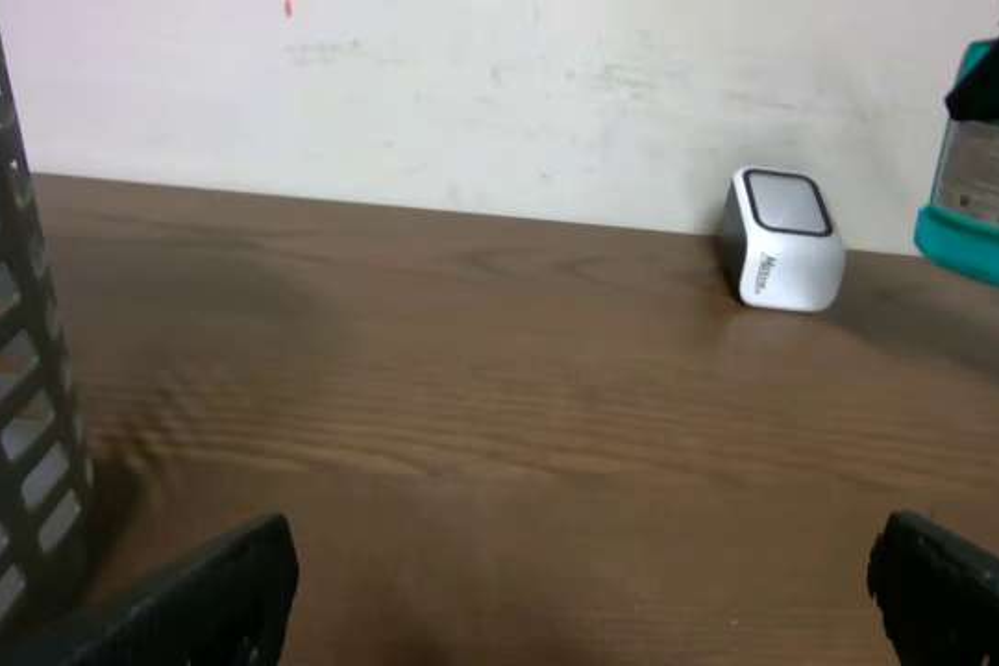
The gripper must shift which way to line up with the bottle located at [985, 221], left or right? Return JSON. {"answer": "right"}
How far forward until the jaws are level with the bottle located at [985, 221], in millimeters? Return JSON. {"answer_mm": 268}
